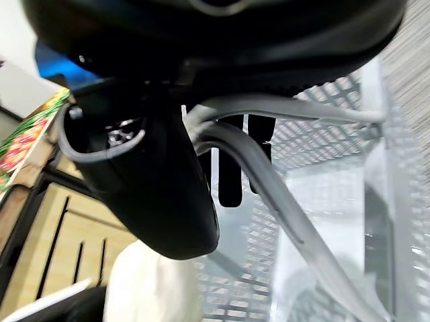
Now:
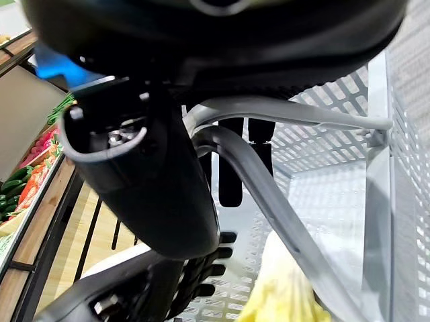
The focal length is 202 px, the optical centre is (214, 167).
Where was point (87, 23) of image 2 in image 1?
on the gripper
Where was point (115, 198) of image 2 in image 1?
on the gripper
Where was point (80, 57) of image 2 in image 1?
on the gripper
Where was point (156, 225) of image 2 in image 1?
on the gripper
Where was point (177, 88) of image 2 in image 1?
on the gripper
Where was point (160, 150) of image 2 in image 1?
on the gripper
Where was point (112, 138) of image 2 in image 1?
on the gripper
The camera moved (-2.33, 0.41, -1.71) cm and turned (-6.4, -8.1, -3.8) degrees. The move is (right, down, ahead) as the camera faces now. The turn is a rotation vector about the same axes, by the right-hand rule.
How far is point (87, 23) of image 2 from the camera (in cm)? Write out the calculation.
Same point in image 1: it moves with the camera, so can't triangulate
Depth ≈ 4.2 cm
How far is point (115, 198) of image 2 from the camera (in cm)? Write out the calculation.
Same point in image 1: it moves with the camera, so can't triangulate
Depth ≈ 5.8 cm
